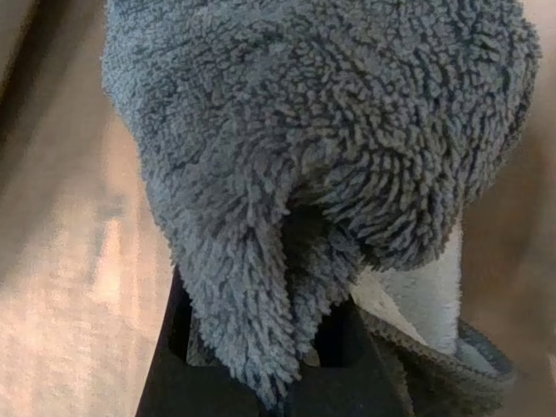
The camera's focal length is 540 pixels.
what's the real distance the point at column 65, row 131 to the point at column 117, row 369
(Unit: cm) 12.7 centimetres.
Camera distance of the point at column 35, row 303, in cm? 29.4 centimetres.
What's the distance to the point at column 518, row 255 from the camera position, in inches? 7.0 inches.
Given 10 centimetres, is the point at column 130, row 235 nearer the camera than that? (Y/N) N.
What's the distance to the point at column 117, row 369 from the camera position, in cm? 27.5 centimetres.
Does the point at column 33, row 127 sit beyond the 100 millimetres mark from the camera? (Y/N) Y.
